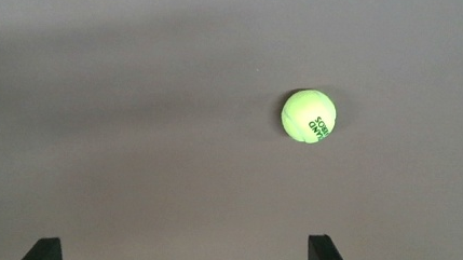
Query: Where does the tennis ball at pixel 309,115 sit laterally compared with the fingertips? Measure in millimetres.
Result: right: 133
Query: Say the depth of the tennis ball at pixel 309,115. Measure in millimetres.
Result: 516
